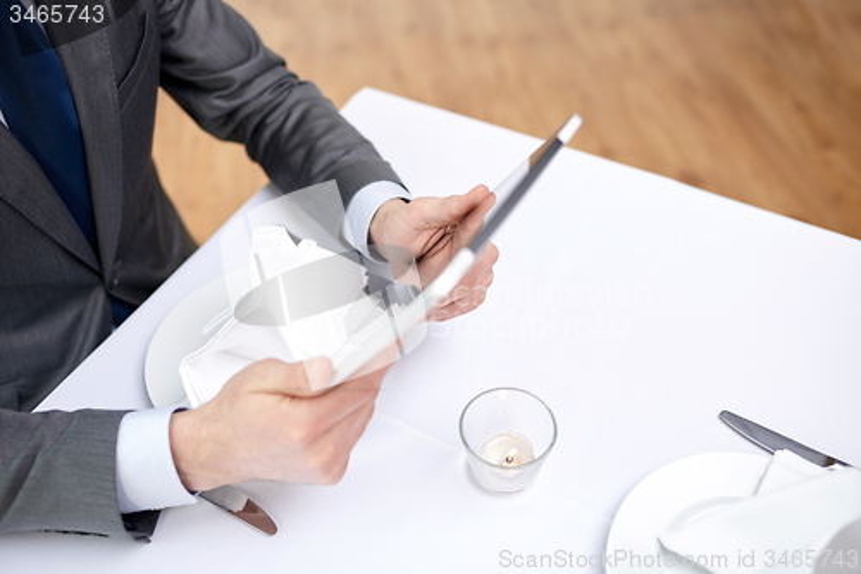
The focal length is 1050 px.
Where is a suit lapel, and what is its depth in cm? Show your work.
Position in the image: (99, 133)
Endpoints: (85, 37), (109, 274)
Size in pixels = sqrt((109 - 85)^2 + (274 - 37)^2) = 238 px
True size ≈ 23.9 cm
Distance = focal length * true size / size in pixels = 1050 * 23.9 / 238 = 105.4 cm
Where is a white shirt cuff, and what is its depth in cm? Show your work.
Position in the image: (148, 464)
Endpoints: (142, 411), (154, 507)
Size in pixels = sqrt((154 - 142)^2 + (507 - 411)^2) = 97 px
True size ≈ 7.6 cm
Distance = focal length * true size / size in pixels = 1050 * 7.6 / 97 = 82.3 cm
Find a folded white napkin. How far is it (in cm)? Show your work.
Position in the image: (281, 312)
Endpoints: (183, 385), (350, 261)
Size in pixels = sqrt((350 - 183)^2 + (385 - 261)^2) = 208 px
True size ≈ 16.8 cm
Distance = focal length * true size / size in pixels = 1050 * 16.8 / 208 = 84.8 cm
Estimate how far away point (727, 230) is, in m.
1.04
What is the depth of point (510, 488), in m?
0.83
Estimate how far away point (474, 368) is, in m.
0.93
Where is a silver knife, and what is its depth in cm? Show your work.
Position in the image: (775, 440)
Endpoints: (720, 418), (848, 466)
Size in pixels = sqrt((848 - 720)^2 + (466 - 418)^2) = 137 px
True size ≈ 11.1 cm
Distance = focal length * true size / size in pixels = 1050 * 11.1 / 137 = 85.1 cm
